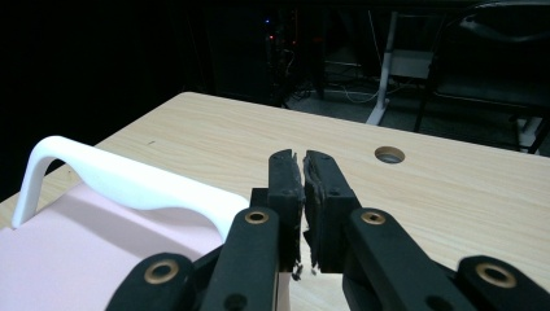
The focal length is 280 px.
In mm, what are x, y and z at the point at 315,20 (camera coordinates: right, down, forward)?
(219, -709, 1459)

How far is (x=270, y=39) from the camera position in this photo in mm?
1653

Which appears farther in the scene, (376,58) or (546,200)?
(376,58)

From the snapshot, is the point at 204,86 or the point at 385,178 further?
the point at 204,86

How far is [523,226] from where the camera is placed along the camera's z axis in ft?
1.16

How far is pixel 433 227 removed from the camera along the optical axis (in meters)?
0.36

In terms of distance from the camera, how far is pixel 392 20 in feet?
4.66

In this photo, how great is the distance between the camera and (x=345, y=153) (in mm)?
497

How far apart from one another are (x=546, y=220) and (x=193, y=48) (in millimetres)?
1611

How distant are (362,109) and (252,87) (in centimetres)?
71.8

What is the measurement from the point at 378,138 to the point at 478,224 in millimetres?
218

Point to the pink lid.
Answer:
(83, 253)

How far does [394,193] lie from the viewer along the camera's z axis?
41.4cm

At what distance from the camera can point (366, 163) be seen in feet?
1.55

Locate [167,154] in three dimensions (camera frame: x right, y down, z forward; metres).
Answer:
(-0.202, -0.002, 0.537)

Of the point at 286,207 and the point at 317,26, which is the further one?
the point at 317,26

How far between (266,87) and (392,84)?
2.721 ft

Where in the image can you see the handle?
(117, 178)

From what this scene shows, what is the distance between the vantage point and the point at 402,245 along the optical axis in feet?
0.20
